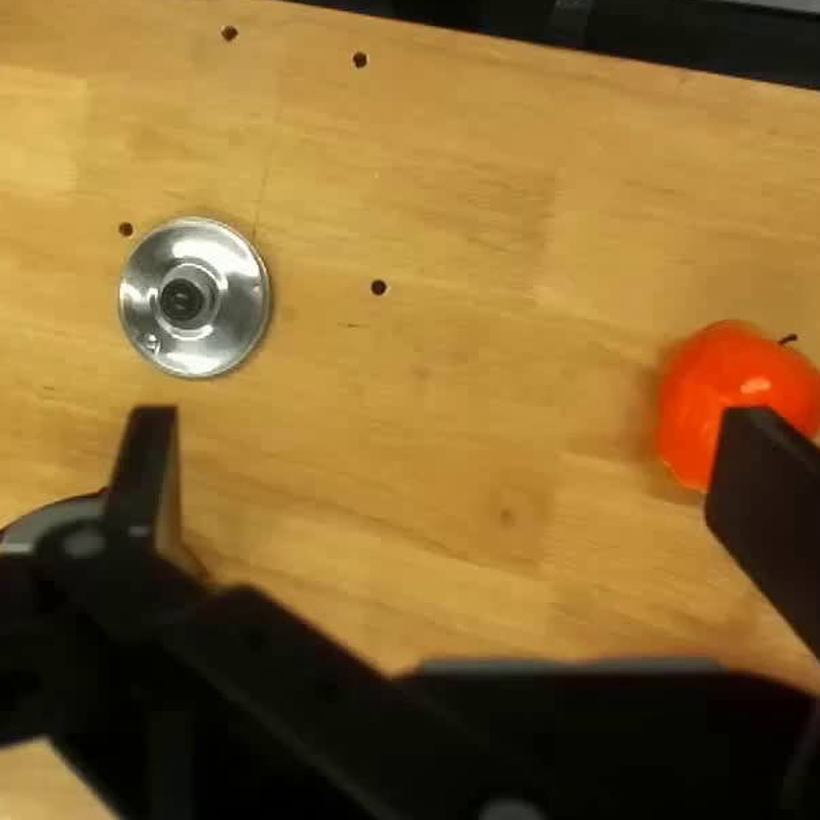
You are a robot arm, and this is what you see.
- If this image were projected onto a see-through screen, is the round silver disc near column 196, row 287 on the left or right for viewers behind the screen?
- right
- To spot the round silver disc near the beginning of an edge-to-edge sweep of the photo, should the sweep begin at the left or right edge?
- left
